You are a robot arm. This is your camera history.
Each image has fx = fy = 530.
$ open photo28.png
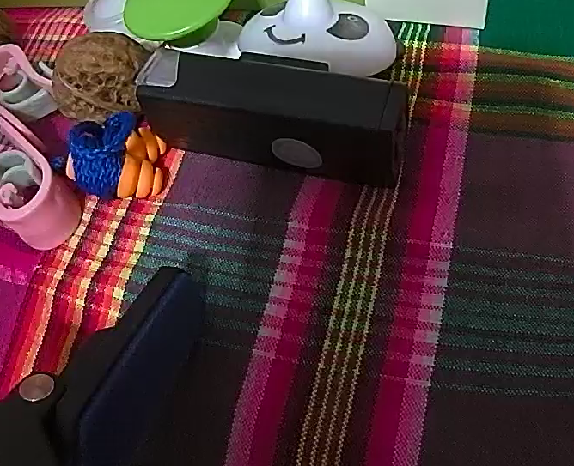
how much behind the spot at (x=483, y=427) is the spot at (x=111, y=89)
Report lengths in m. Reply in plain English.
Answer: Roughly 0.036 meters farther from the camera.
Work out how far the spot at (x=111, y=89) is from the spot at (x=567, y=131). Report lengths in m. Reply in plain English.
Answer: I get 0.125 meters.
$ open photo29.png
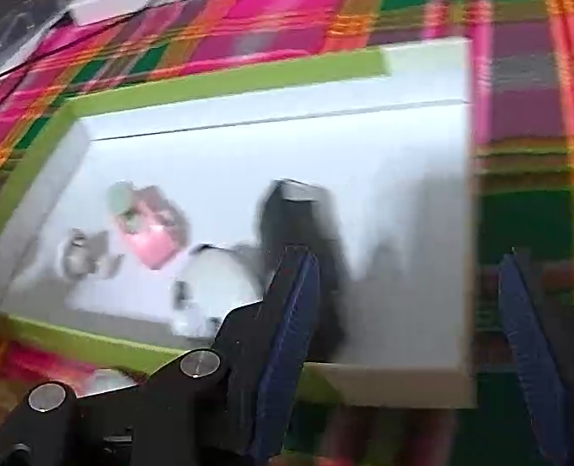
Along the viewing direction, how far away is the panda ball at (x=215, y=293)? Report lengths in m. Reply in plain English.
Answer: 0.179 meters, roughly.
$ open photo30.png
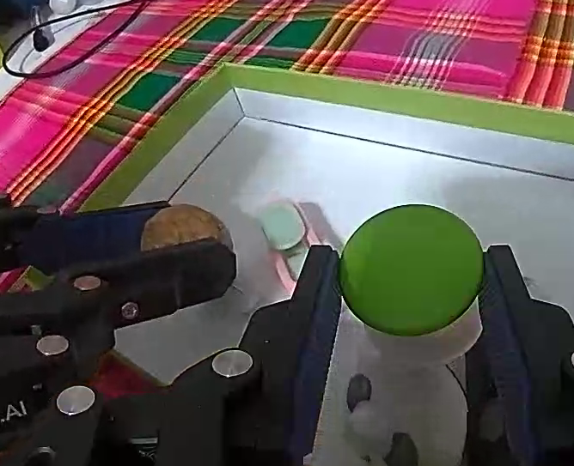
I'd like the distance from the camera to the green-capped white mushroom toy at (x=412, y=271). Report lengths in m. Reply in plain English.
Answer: That's 0.116 meters.
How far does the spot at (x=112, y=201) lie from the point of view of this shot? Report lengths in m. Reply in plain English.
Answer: It's roughly 0.228 meters from the lens.
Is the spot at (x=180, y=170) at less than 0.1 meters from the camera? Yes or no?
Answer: No
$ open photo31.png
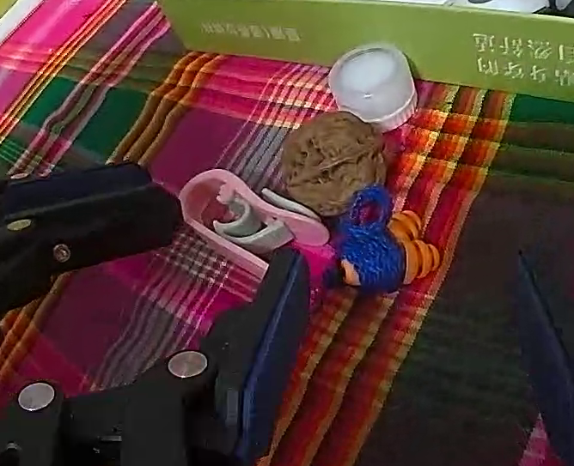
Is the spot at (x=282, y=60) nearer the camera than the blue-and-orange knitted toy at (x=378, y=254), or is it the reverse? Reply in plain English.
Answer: The blue-and-orange knitted toy at (x=378, y=254) is the nearer one.
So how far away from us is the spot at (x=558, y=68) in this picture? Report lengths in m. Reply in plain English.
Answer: That's 0.137 meters.
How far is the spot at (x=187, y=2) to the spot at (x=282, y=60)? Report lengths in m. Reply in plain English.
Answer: Close to 0.051 meters.
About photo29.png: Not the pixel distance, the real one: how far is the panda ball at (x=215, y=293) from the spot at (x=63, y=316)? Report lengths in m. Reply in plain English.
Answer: Around 0.107 meters.
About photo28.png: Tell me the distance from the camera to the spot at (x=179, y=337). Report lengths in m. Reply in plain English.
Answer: I'd estimate 0.109 meters.
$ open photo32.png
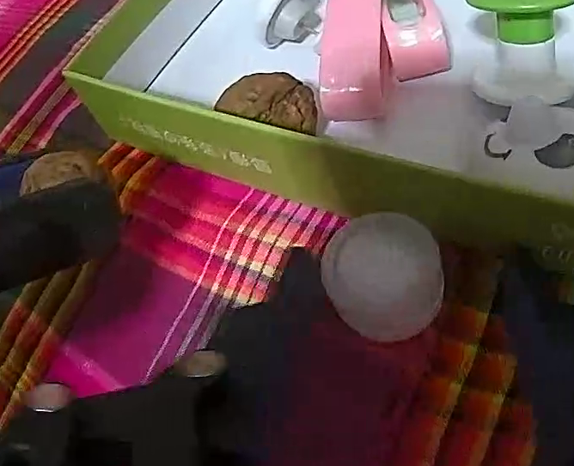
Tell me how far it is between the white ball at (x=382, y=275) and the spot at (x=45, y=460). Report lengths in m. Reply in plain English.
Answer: About 0.079 meters, straight-line.
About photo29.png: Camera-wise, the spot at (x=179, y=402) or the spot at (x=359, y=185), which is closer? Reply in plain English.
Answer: It looks like the spot at (x=179, y=402) is nearer.
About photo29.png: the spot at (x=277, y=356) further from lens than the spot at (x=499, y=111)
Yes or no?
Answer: No
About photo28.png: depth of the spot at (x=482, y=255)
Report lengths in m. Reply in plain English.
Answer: About 0.117 meters from the camera.
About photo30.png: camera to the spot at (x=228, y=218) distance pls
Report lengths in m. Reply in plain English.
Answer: Looks like 0.238 meters.
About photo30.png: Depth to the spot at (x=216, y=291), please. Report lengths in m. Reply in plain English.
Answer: Somewhere near 0.158 meters.
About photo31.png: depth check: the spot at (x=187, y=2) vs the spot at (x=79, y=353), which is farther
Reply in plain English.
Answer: The farther one is the spot at (x=187, y=2).
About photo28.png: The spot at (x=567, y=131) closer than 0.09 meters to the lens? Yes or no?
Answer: No
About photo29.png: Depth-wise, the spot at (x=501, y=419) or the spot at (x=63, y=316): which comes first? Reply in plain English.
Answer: Should be the spot at (x=501, y=419).
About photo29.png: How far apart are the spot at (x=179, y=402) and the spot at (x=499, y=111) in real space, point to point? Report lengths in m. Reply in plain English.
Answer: About 0.200 meters apart.
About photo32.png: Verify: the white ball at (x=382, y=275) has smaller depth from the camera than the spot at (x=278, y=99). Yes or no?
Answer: Yes
